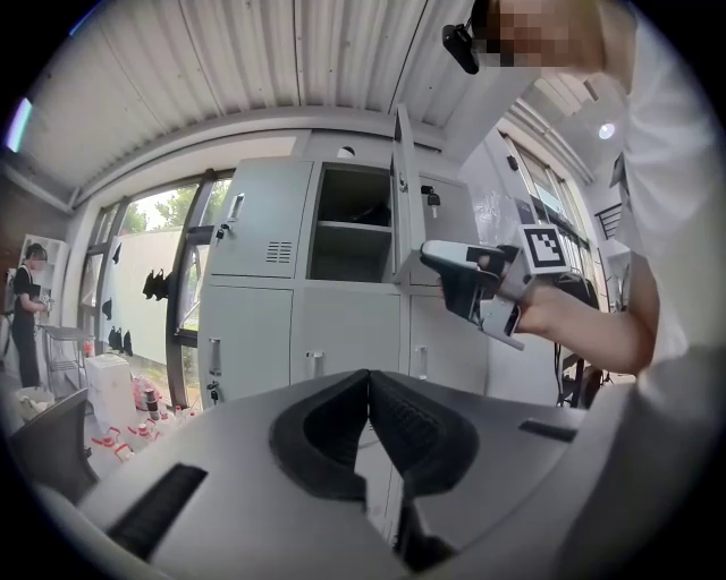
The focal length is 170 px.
lens-to-surface at [225, 164] distance:
109 cm.
the surface at [436, 154] vs the surface at [430, 228] closest:
The surface at [430, 228].
lens-to-surface at [490, 344] distance:
50 cm.
